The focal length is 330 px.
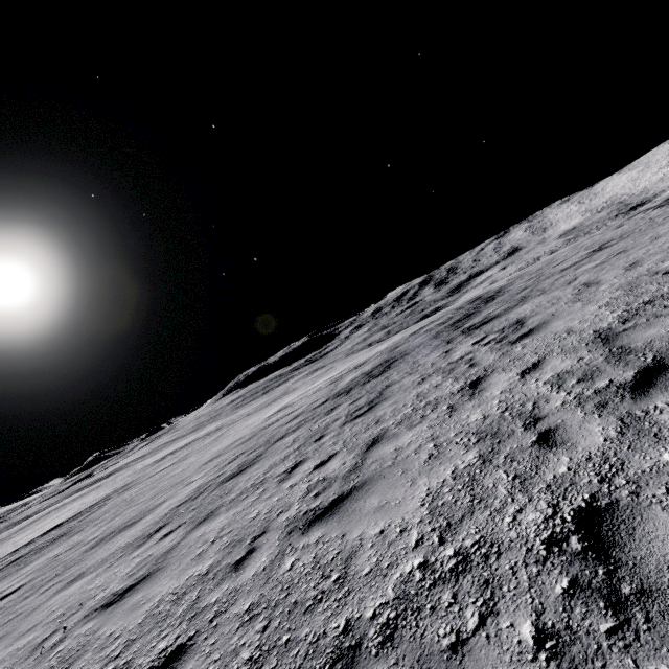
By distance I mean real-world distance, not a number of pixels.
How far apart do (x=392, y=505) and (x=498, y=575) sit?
5.29ft

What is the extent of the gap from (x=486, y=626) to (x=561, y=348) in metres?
4.96

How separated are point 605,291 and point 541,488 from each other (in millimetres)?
6853

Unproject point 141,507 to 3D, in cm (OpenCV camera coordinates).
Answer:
(-716, 642, 1241)

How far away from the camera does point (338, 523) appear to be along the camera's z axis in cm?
416

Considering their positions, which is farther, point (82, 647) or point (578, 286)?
point (578, 286)

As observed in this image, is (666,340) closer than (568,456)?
No

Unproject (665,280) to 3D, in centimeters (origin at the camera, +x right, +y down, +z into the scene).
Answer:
(623, -101, 630)

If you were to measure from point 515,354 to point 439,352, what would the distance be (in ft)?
13.7

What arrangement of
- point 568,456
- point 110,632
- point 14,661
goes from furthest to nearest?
1. point 14,661
2. point 110,632
3. point 568,456

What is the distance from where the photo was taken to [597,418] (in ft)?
11.4

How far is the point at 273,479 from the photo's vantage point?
726cm

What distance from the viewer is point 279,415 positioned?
16703 mm

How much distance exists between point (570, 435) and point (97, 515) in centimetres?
2019

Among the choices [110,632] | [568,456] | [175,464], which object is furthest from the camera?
[175,464]

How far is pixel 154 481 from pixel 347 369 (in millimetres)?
12016

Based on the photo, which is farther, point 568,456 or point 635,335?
point 635,335

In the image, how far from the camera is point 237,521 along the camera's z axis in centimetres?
599

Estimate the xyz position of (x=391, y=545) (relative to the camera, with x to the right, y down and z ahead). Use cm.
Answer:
(56, 207, 328)

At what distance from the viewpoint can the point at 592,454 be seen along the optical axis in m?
3.04

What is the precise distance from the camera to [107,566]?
7.65 m

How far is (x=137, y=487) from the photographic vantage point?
1833cm

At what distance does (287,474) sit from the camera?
7070 millimetres
